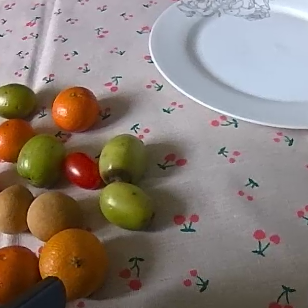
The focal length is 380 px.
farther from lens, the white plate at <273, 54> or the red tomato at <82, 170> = The white plate
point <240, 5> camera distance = 0.338 m
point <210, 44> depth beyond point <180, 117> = 0.046 m
